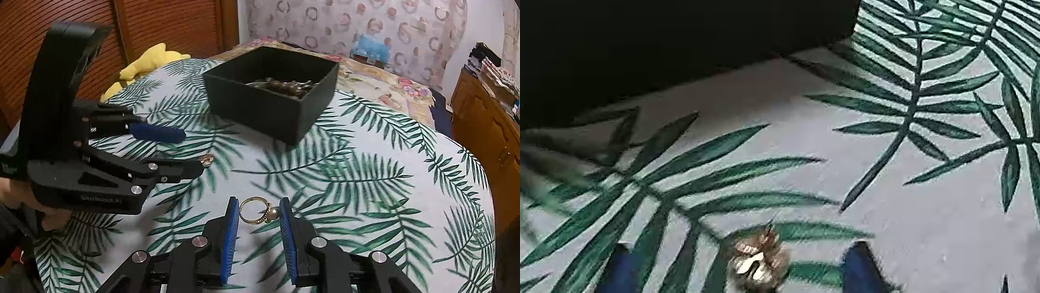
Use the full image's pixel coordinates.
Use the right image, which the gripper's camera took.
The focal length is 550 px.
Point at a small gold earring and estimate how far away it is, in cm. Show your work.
Position in the image: (757, 267)
Edges: (727, 261), (790, 261)
Apparent size = 790 - 727 = 63 px
Physical size: about 1.6 cm
Depth = focal length * physical size / apparent size = 550 * 1.6 / 63 = 14.0 cm
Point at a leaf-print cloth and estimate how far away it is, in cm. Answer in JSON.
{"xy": [921, 67], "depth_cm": 18.6}
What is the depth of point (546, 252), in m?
0.139
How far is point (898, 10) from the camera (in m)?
0.205
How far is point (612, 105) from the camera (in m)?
0.170
